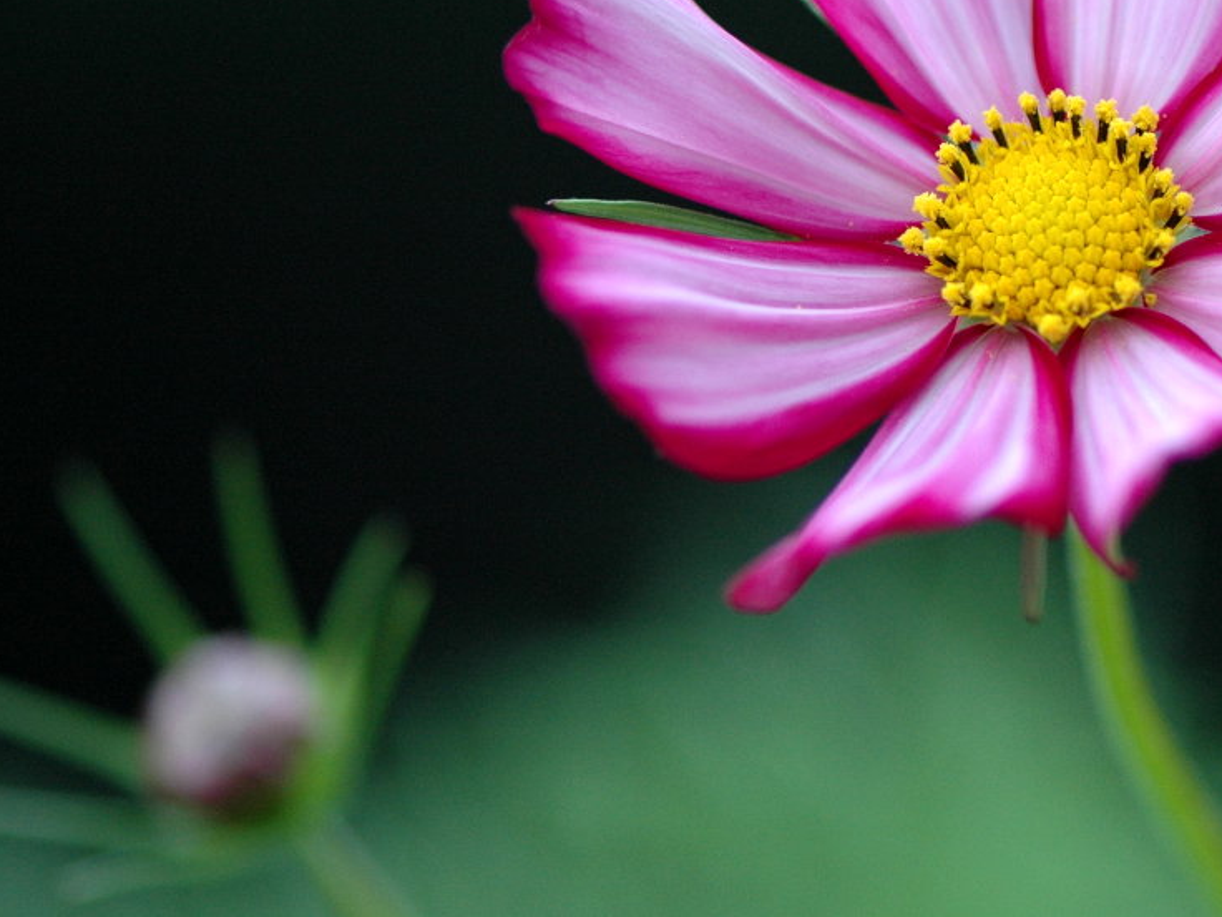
Would the spot at pixel (x=1000, y=44) be farther from the viewpoint than the spot at pixel (x=659, y=399)?
Answer:
yes
Looking at this photo, what's the depth of the spot at pixel (x=679, y=346)?
Answer:
15.7 cm
Tell me the distance from the viewpoint to the flower disc florets.
Answer:
17.8 cm
What is the distance between the camera and the flower bud at (x=229, y=726)?
Answer:
19.5 cm
What's the range from the camera to the spot at pixel (x=1030, y=241)?
Answer:
17.7 cm
